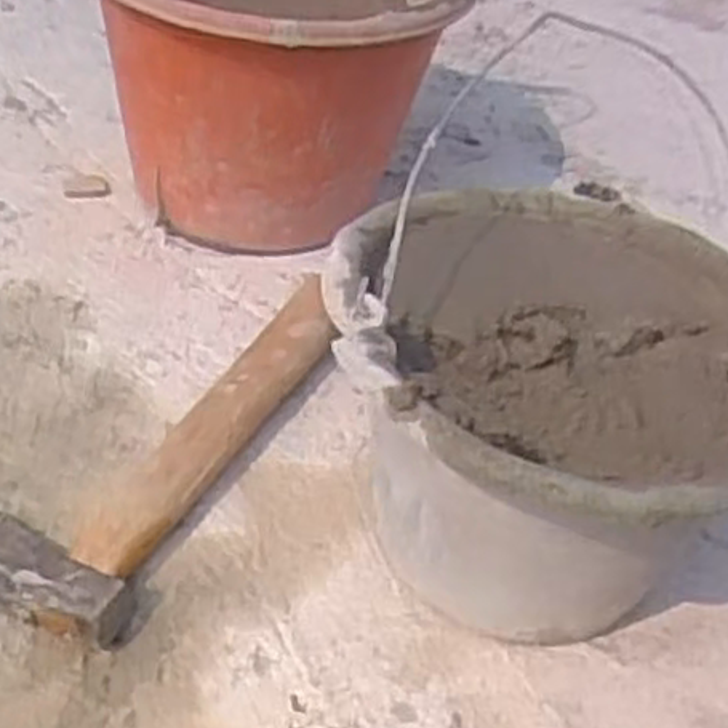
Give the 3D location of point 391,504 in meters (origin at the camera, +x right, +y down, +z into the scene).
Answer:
(0.014, 0.074, 0.614)

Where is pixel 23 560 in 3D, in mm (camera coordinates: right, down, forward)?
(-185, 107, 619)

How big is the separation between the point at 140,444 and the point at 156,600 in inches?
4.88

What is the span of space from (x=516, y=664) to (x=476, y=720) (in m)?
0.043

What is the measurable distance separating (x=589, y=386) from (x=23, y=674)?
1.070 ft

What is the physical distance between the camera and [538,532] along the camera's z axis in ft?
1.773

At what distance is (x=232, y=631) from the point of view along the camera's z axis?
2.048 ft

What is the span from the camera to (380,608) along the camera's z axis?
25.41 inches

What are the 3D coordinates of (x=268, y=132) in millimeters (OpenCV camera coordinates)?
(-66, -158, 789)

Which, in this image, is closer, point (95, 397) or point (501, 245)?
point (501, 245)

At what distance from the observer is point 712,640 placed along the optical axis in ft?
2.165

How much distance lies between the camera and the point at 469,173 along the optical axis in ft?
3.341

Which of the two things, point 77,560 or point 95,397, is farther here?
point 95,397

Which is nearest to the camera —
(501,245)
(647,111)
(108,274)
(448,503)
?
(448,503)

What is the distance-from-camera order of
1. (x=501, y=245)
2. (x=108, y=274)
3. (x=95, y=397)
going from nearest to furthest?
(x=501, y=245) < (x=95, y=397) < (x=108, y=274)

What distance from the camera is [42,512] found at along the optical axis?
0.666 m

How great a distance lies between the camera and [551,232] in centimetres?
68.6

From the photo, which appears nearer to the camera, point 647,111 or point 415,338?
point 415,338

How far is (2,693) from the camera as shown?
577 millimetres

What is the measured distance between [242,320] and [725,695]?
391 millimetres

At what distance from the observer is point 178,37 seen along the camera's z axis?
749 millimetres

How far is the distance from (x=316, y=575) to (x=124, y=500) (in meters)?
0.117

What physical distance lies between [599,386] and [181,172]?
0.372 metres
